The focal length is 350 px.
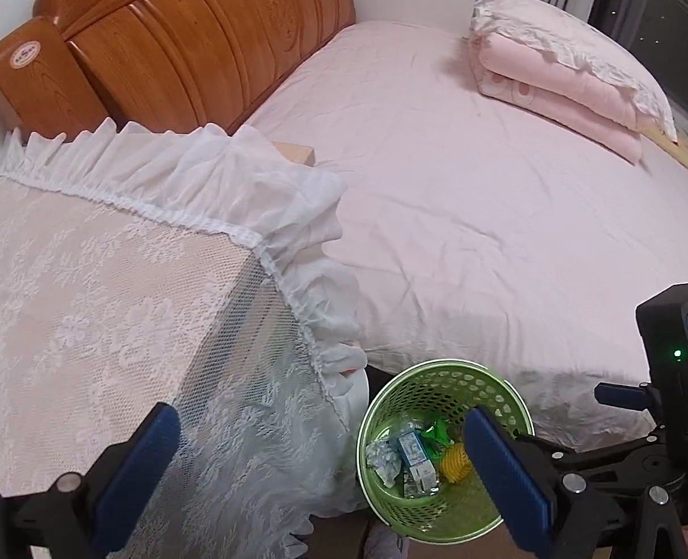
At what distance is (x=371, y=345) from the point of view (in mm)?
566

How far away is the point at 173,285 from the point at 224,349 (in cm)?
5.4

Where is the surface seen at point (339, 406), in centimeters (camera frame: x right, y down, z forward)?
(-0.4, 16.2, 43.2)

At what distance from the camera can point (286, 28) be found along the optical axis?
2.755 ft

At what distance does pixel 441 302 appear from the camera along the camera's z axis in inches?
22.08

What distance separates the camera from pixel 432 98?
36.01 inches

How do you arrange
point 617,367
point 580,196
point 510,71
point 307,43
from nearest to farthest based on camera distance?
point 617,367
point 580,196
point 510,71
point 307,43

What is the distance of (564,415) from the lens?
0.553 meters

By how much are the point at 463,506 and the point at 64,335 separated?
59.7 centimetres

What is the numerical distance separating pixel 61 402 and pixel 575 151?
122.2 centimetres

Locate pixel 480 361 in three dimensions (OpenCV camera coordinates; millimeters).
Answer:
(227, 130, 536)

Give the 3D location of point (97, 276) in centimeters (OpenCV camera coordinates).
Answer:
(-18.2, -0.7, 21.4)

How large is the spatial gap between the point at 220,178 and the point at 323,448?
36.9 centimetres

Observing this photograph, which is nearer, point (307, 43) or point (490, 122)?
point (490, 122)

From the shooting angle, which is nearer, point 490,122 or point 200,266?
point 200,266

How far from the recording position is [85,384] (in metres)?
0.171

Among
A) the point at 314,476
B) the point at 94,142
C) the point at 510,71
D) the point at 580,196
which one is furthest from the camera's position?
the point at 510,71

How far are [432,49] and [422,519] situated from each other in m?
1.494

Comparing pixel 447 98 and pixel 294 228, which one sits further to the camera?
pixel 447 98

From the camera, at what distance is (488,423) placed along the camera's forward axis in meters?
0.094

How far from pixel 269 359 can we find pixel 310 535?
0.791 metres

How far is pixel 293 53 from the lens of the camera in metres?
0.933

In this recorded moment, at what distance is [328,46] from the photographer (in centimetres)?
111.0
